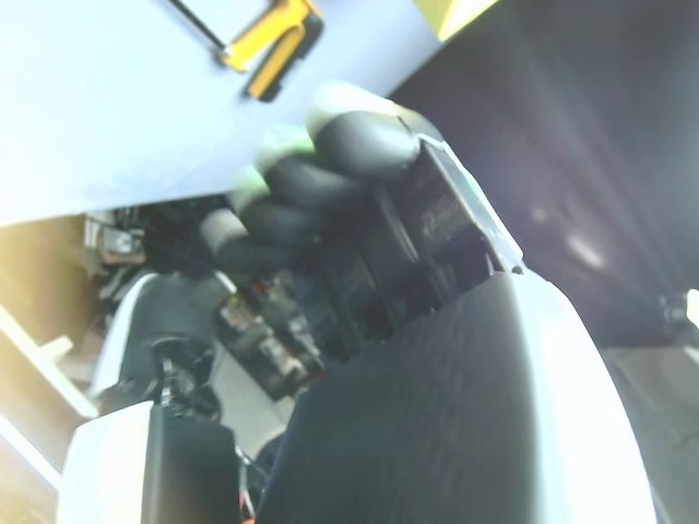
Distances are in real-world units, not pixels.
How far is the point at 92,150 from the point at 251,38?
15.2cm

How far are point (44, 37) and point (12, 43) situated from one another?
0.047 feet

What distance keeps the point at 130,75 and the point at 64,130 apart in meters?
0.059

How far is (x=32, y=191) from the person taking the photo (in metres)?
0.269

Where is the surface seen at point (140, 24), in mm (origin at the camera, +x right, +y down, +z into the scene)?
(-139, -151, 209)

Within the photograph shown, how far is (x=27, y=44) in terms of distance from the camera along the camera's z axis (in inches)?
6.79

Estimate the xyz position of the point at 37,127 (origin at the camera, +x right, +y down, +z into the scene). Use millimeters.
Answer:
(-213, -96, 222)

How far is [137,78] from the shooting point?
0.245 m

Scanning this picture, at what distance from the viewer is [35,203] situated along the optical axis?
282mm

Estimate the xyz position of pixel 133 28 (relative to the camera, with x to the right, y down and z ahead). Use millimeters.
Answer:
(-142, -148, 209)

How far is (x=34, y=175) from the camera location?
0.256 meters

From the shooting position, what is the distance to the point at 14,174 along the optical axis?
242 millimetres

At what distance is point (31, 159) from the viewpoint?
24.1cm

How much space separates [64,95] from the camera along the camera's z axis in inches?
8.49

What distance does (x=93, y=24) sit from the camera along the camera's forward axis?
0.618ft
